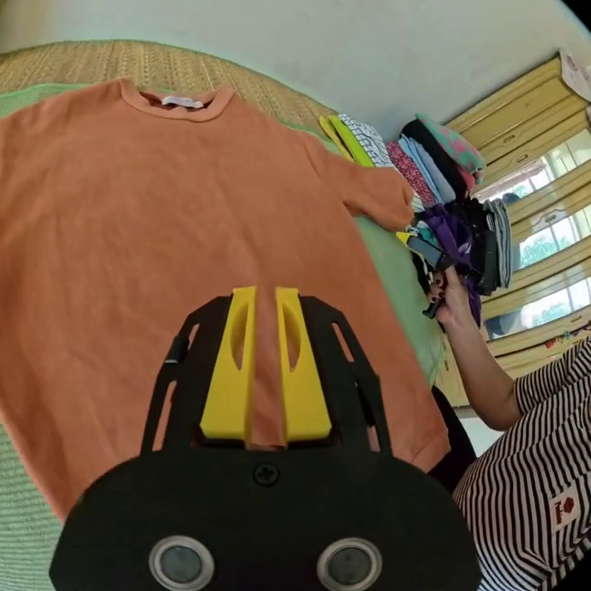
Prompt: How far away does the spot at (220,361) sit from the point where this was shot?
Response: about 7.9cm

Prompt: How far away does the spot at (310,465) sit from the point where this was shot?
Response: about 4.9cm

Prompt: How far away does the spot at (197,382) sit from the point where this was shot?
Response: about 7.1cm

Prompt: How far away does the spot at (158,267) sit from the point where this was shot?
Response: about 22.6cm

